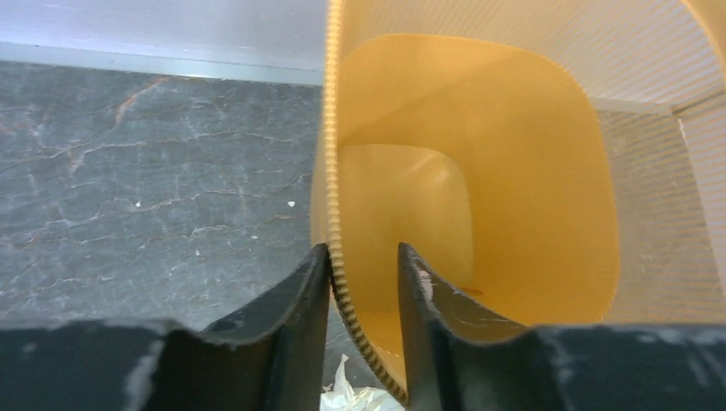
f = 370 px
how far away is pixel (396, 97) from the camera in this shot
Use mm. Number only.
340

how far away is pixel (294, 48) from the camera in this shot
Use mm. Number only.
430

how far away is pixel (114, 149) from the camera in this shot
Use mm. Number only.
388

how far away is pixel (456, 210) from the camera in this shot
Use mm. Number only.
396

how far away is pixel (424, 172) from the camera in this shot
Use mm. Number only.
398

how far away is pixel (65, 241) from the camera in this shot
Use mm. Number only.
360

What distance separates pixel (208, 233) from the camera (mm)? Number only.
394

